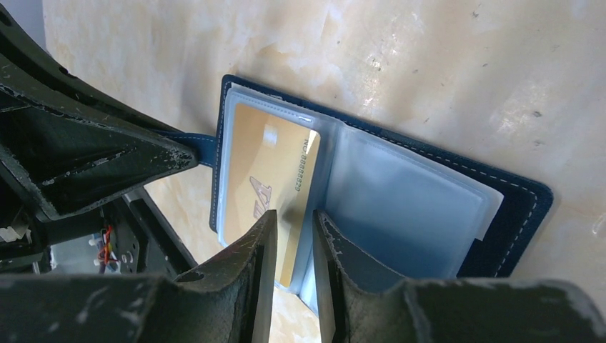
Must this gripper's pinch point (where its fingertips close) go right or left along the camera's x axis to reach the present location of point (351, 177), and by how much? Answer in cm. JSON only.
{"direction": "right", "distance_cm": 2.4}

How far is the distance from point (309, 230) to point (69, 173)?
128 mm

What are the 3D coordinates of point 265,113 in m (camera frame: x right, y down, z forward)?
(-0.018, -0.028, 0.147)

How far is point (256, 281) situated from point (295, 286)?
8.1 centimetres

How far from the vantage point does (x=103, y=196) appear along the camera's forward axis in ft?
0.568

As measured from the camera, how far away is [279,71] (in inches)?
6.06

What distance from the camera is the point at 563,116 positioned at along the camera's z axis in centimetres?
8.7

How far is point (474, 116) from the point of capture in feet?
0.332

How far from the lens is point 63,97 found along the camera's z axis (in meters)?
0.147

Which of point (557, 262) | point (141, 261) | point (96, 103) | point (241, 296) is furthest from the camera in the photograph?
point (141, 261)

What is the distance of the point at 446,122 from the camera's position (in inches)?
4.23

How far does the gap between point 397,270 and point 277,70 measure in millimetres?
108

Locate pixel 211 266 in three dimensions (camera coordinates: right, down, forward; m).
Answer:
(-0.024, 0.024, 0.082)

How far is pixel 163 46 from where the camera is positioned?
0.223 metres

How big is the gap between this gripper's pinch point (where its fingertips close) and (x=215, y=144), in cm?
7.3

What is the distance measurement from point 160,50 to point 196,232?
140 mm

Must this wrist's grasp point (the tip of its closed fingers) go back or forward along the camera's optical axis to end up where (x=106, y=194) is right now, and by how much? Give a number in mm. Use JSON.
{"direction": "forward", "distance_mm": 25}

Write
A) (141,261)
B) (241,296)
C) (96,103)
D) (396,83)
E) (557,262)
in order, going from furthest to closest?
(141,261) > (96,103) > (396,83) > (557,262) > (241,296)

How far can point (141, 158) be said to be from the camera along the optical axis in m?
0.172

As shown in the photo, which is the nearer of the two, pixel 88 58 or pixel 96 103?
pixel 96 103

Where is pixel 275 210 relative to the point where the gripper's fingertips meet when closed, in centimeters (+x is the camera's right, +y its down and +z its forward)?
(-0.9, -0.3, 0.0)

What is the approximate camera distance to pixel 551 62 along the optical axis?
0.283 feet

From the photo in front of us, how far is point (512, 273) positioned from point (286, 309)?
12.5 centimetres

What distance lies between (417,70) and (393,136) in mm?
26

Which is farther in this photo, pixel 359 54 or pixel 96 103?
pixel 96 103

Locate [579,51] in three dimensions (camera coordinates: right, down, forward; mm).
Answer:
(74, -33, 82)

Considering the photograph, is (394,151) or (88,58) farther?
(88,58)
